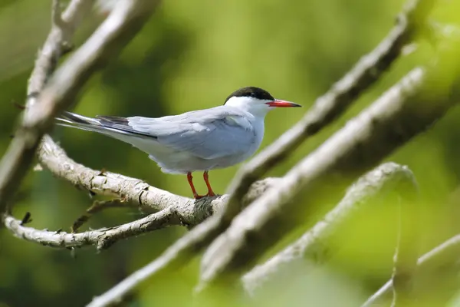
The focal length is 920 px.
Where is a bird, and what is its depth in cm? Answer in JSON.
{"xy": [192, 134], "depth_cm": 123.2}
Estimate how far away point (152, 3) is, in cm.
57.0
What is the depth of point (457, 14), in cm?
55.7
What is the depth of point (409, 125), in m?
0.554
